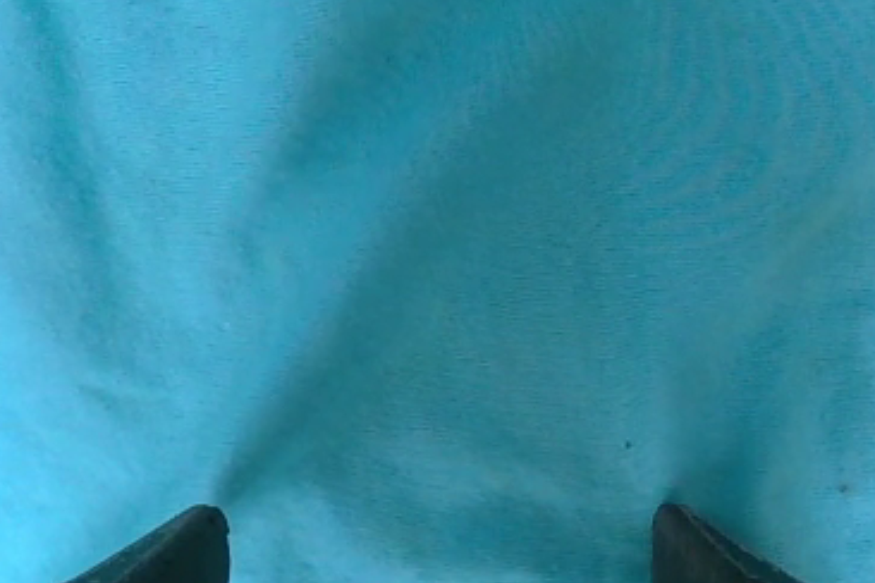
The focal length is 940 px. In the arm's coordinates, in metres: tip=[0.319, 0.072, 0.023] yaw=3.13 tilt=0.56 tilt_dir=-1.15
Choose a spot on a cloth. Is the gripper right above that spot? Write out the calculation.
Cloth: pixel (431, 197)
Going straight down, the gripper lands at: (446, 509)
Error right in the image ≈ -0.003 m
Error up in the image ≈ 0.051 m
Image right, in the arm's axes = (cos(yaw), sin(yaw)) = (cos(3.13), sin(3.13)) = (-1.000, 0.012)
Image up, in the arm's axes = (-sin(yaw), cos(yaw)) = (-0.012, -1.000)
Move = error right × image right + error up × image up = -0.003 × (-1.000, 0.012) + 0.051 × (-0.012, -1.000) = (0.002, -0.051) m
Goal = tip + move = (0.319, 0.072) + (0.002, -0.051) = (0.321, 0.021) m
Distance to move = √(0.002² + (-0.051)²) = 0.051 m
Lined up (within 0.02 m)? 0.051 ≥ 0.02, so no
